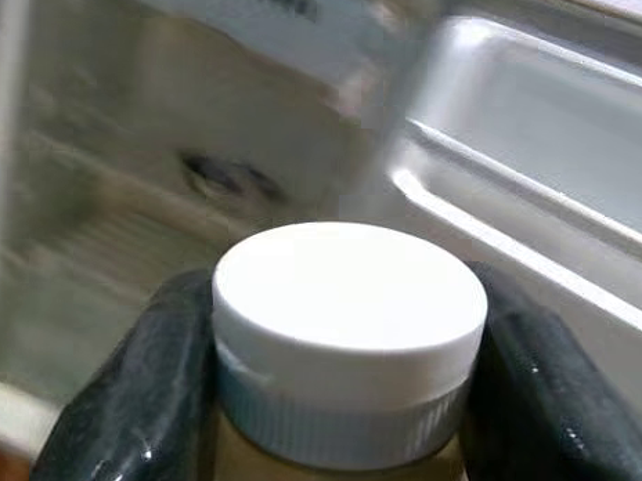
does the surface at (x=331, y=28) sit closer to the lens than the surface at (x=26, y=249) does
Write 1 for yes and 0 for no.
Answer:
1
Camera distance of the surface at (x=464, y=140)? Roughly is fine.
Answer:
44cm
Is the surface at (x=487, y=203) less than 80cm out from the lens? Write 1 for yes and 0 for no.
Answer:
1
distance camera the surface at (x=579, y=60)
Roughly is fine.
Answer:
39cm
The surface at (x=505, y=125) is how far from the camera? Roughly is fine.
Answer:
42cm
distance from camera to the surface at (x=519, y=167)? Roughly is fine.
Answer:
42cm
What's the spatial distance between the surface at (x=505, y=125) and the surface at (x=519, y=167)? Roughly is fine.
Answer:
3cm
